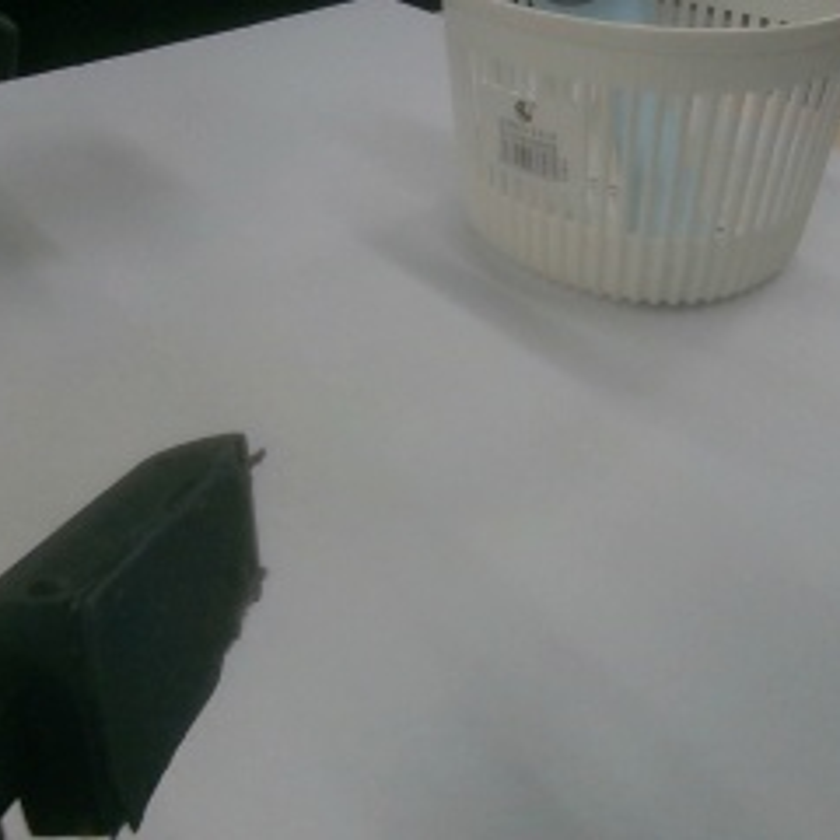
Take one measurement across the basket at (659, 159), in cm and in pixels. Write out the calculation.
Actual size ~ 13.7 cm
Opposite edges: (460, 152), (827, 152)
Apparent size = 827 - 460 = 367 px
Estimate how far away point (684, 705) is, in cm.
17.5
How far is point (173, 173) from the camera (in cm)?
39.0
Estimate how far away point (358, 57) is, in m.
0.52
